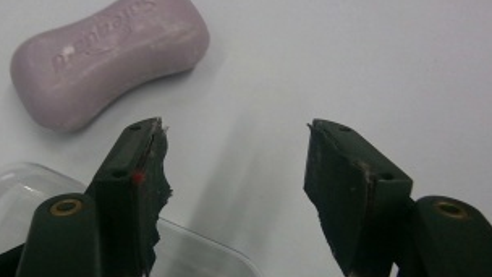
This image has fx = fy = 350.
camera range to the soap: 156 mm
est. length of the soap: 91 mm
object width the soap: 38 mm
